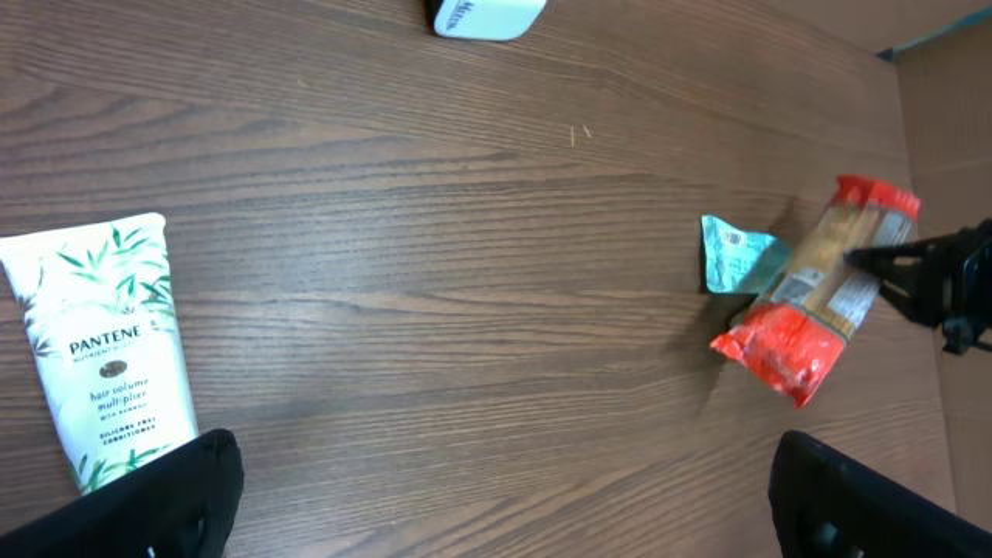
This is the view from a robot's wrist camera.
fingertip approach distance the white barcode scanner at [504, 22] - 389 millimetres
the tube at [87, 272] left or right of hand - Left
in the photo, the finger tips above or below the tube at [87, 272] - Below
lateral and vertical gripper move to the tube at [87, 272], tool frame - 219 millimetres left / 41 millimetres down
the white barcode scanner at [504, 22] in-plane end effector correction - 6 millimetres right / 81 millimetres up
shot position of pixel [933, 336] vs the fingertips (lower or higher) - Higher
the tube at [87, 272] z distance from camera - 267 millimetres
